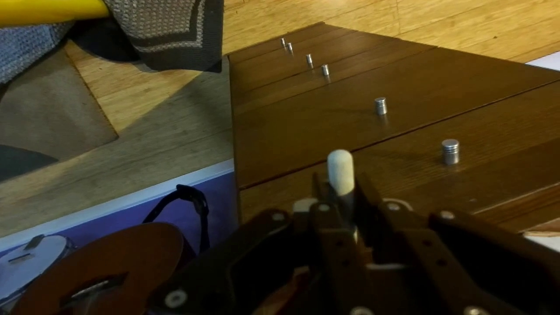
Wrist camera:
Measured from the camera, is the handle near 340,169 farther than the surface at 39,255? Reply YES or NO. NO
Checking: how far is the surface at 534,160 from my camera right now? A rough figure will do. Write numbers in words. twenty-three centimetres
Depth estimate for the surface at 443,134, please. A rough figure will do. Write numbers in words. twenty-nine centimetres
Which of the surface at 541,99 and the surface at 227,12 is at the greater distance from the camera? the surface at 227,12
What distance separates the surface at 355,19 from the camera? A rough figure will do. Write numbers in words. one hundred nineteen centimetres
